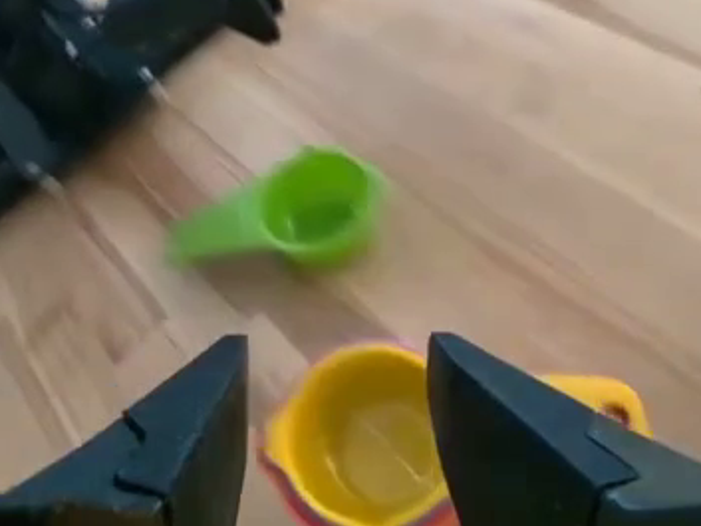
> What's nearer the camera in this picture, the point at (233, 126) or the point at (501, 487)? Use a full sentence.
Out of the point at (233, 126) and the point at (501, 487), closest to the camera is the point at (501, 487).
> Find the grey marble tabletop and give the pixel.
I can't tell, because I don't see any grey marble tabletop.
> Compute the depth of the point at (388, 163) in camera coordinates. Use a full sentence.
The distance from the camera to the point at (388, 163) is 39.5 cm.
